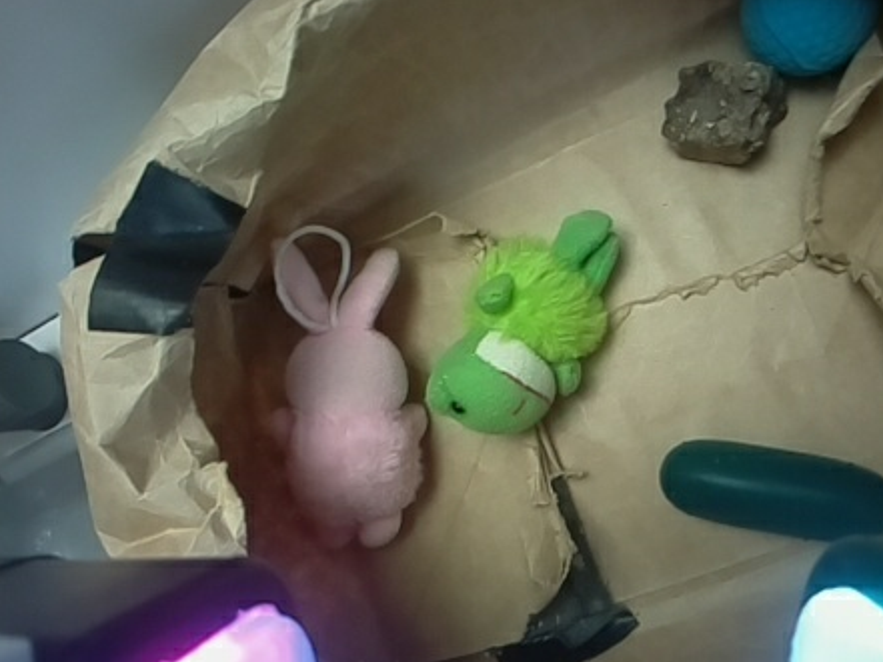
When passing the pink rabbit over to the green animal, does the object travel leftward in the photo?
No

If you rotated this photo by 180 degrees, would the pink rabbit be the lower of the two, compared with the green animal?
No

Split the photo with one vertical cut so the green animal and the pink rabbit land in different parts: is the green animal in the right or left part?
Right

